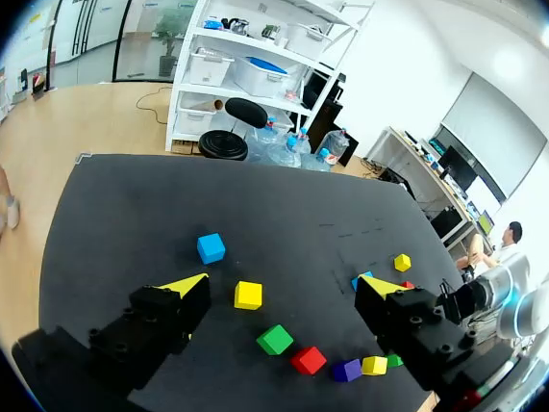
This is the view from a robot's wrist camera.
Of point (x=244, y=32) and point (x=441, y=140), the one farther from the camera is point (x=441, y=140).
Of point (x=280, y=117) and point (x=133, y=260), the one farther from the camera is point (x=280, y=117).
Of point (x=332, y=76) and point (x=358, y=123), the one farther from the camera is point (x=358, y=123).
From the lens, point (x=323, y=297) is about 0.31 meters away.
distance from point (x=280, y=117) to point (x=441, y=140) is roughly 2.90 meters
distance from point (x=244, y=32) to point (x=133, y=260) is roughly 1.47 meters
